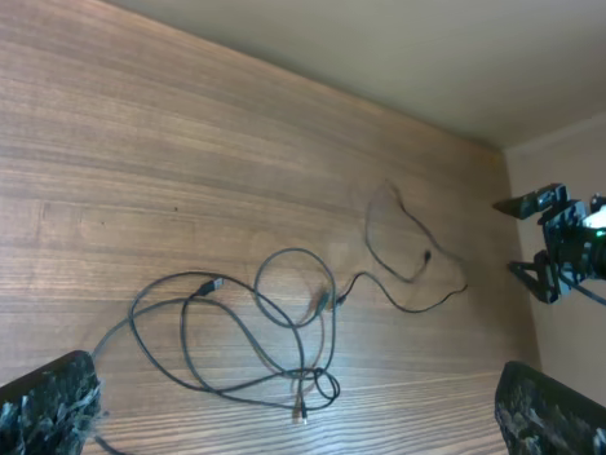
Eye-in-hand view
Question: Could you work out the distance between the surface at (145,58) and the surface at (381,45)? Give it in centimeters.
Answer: ~35.8 cm

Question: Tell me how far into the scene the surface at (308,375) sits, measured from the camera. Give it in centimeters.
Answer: ~58.1 cm

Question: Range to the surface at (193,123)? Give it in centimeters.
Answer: ~57.4 cm

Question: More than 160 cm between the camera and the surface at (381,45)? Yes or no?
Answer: no

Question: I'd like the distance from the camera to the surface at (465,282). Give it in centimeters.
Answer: ~82.4 cm

